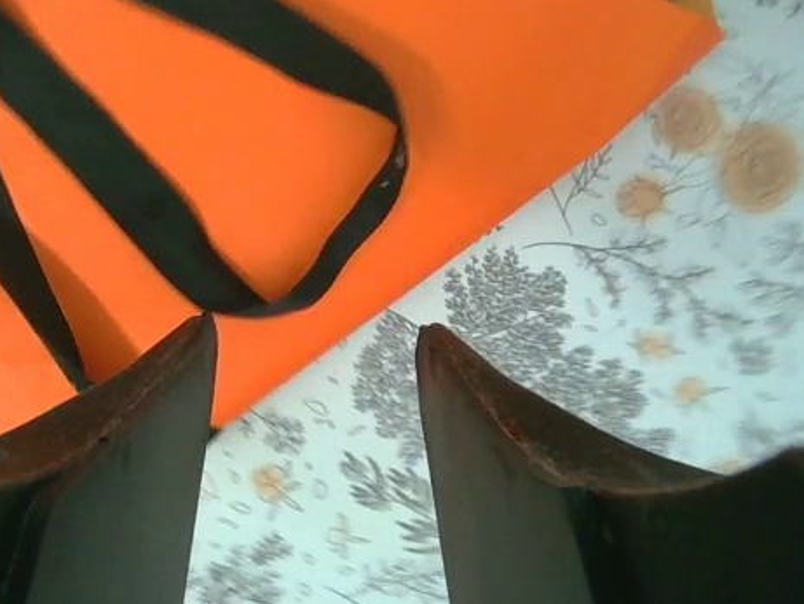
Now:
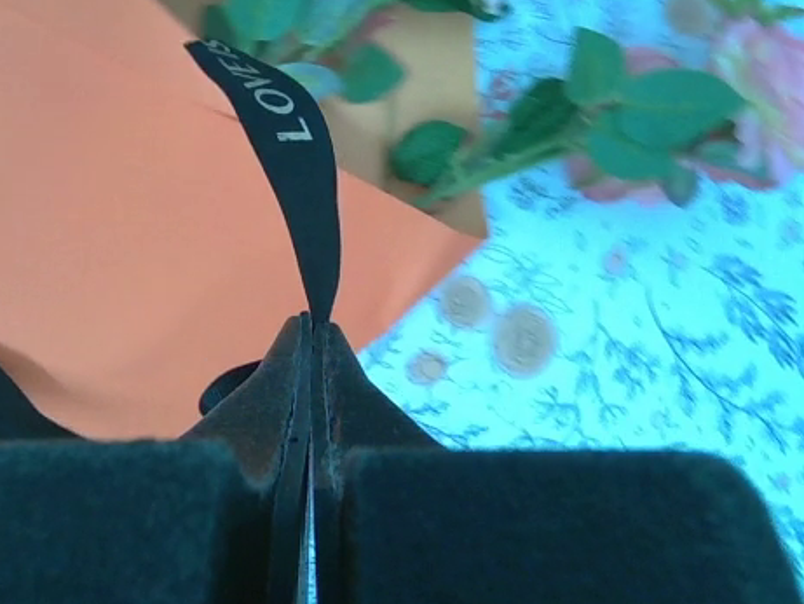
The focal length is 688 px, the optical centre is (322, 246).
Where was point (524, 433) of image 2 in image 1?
[755, 277]
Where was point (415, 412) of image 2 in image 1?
[625, 249]
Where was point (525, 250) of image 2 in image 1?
[764, 56]
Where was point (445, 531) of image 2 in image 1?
on the gripper
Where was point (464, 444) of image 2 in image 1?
[685, 287]
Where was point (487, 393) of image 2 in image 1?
[712, 228]
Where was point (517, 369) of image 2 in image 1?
[748, 200]
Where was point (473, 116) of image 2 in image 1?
out of view
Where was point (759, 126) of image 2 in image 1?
out of view
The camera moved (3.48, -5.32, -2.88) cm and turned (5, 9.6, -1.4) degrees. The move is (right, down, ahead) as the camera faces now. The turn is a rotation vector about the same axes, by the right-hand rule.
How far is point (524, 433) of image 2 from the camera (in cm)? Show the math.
Same point in image 1: (755, 277)
Lens distortion: small
With the camera's turn undone = (755, 277) rotated by (-5, -9.6, 1.4) degrees = (609, 341)
Shift in y = 341 − 433 = -92 px
Pixels from centre = 341 − 246 = 95 px
Depth = (focal length × move down − pixels from centre × move ahead) / shift = (688 × (-5.32) − 95 × (-2.88)) / (-92) = (-3660.16 − (-273.6)) / (-92) = -3386.56 / (-92) = 36.8 cm
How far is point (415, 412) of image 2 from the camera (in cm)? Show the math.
Same point in image 1: (625, 249)
Lens distortion: small
With the camera's turn undone = (625, 249) rotated by (-5, -9.6, 1.4) degrees = (496, 313)
Shift in y = 313 − 412 = -99 px
Pixels from centre = 313 − 246 = 67 px
Depth = (focal length × move down − pixels from centre × move ahead) / shift = (688 × (-5.32) − 67 × (-2.88)) / (-99) = (-3660.16 − (-192.96)) / (-99) = -3467.2 / (-99) = 35.0 cm
